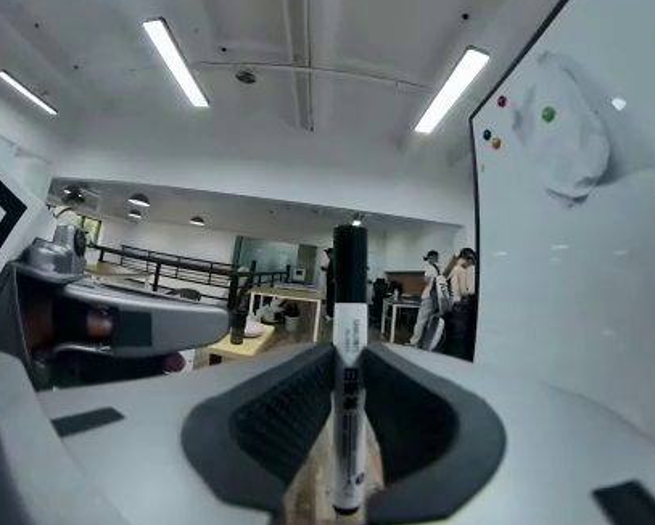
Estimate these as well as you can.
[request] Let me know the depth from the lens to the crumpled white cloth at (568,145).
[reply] about 27.8 cm
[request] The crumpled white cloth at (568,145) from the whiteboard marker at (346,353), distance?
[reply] about 50.5 cm
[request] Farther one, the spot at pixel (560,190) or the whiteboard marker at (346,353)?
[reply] the spot at pixel (560,190)
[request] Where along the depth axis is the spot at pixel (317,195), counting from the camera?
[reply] about 346.1 cm
